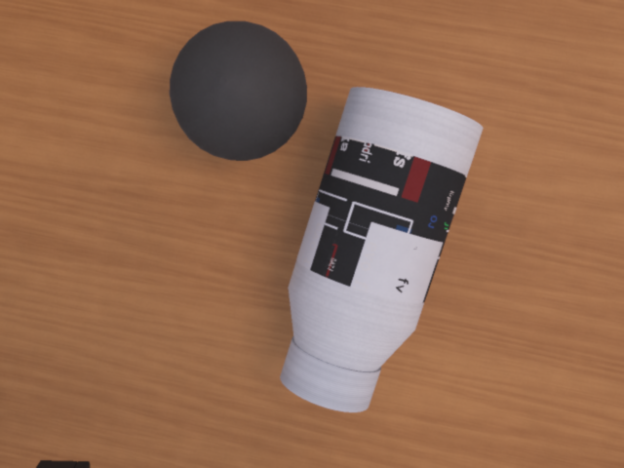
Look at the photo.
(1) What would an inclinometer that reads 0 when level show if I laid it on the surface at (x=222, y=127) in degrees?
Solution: 37
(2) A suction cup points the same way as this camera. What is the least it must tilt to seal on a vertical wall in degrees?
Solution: 83
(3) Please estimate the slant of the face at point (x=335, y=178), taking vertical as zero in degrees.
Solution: 39
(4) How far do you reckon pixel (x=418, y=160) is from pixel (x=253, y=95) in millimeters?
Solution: 50
